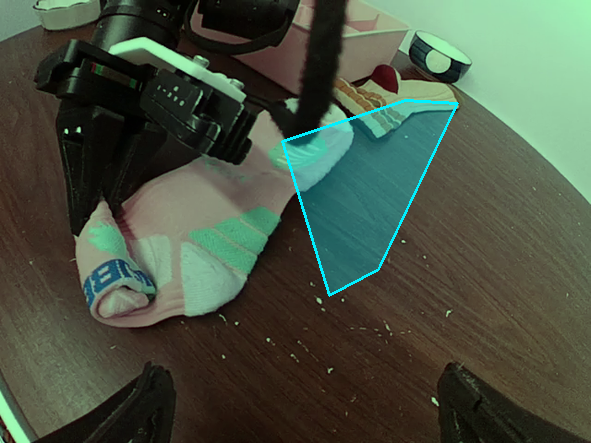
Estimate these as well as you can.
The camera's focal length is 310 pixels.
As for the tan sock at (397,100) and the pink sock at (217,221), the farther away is the tan sock.
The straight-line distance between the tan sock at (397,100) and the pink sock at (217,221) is 30.2 cm.
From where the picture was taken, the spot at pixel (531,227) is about 30.8 cm away.
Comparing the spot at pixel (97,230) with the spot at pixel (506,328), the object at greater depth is the spot at pixel (506,328).
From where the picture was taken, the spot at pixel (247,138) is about 12.7 cm away.
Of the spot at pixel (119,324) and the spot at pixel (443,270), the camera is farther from the spot at pixel (443,270).
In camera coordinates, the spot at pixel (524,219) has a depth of 31.3 cm.
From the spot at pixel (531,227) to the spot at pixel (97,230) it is 42.2 cm.
